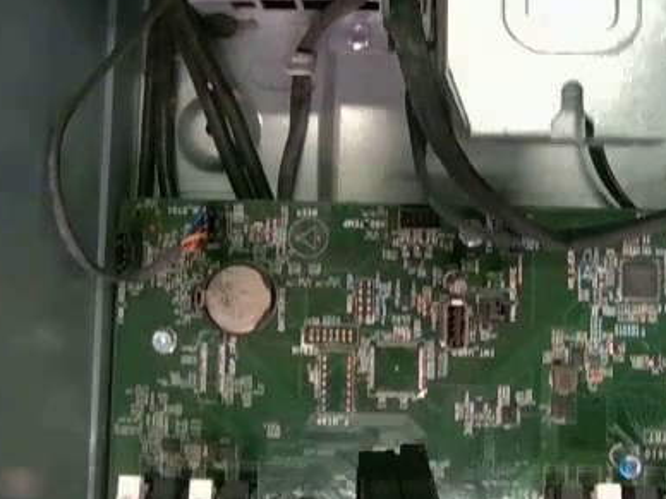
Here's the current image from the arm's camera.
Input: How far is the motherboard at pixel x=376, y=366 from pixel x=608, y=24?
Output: 12 centimeters
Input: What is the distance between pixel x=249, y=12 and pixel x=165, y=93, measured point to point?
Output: 4 centimeters
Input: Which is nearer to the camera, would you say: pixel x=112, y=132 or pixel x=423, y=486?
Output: pixel x=423, y=486
